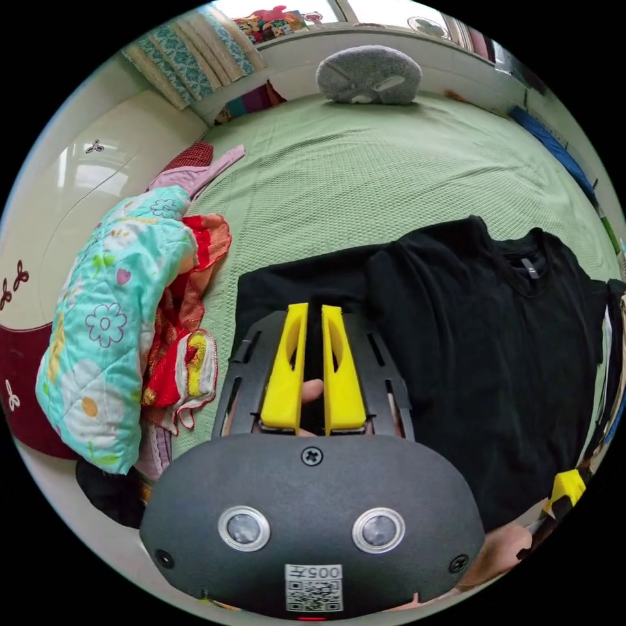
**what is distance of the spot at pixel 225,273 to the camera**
approx. 34.5 centimeters

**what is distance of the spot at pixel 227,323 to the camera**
approx. 31.0 centimeters

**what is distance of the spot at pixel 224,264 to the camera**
approx. 35.3 centimeters

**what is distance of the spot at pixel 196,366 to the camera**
approx. 28.4 centimeters

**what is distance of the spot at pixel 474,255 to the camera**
approx. 17.6 centimeters

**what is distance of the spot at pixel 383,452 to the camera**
approx. 4.7 centimeters

